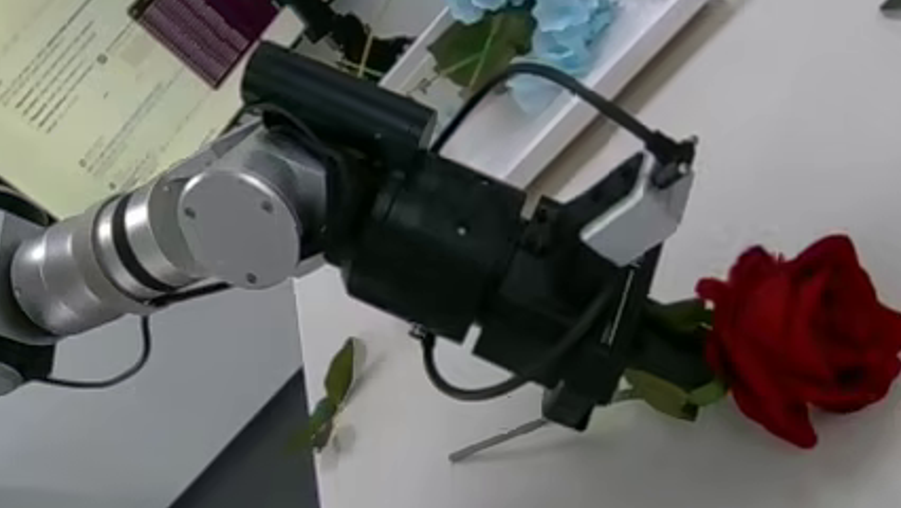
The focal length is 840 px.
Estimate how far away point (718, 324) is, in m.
0.403
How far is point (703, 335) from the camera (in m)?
0.419
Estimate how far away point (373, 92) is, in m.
0.411
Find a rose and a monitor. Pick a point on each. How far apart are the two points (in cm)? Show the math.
Rose: at (802, 337), depth ~ 35.7 cm
Monitor: at (89, 20), depth ~ 198.1 cm
Difference in the image plane ~ 113.4 cm
Depth difference = 198.1 - 35.7 = 162.4 cm
Straight-line distance = sqrt(difference in the image plane**2 + depth difference**2) = sqrt(113.4**2 + 162.4**2) = 198.1 cm
